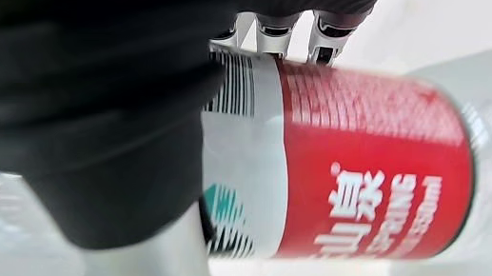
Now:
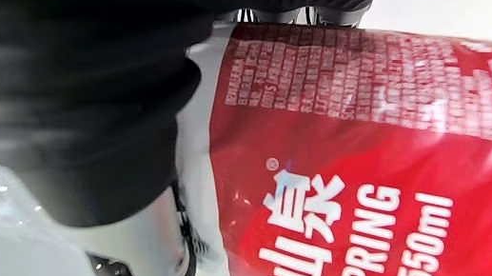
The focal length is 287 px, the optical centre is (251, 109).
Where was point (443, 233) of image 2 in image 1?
moved
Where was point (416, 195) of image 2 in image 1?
moved
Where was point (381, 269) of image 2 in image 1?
moved
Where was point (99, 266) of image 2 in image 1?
on the gripper
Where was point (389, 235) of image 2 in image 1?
moved
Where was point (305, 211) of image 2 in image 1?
moved
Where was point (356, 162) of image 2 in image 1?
moved
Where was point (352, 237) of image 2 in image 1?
moved
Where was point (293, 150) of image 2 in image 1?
moved
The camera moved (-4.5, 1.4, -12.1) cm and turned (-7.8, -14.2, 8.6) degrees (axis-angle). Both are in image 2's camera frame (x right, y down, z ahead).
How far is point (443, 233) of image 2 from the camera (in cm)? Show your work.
In image 1: it moved, so can't triangulate
Depth ≈ 6.4 cm
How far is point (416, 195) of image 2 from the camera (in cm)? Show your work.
In image 1: it moved, so can't triangulate
Depth ≈ 6.4 cm
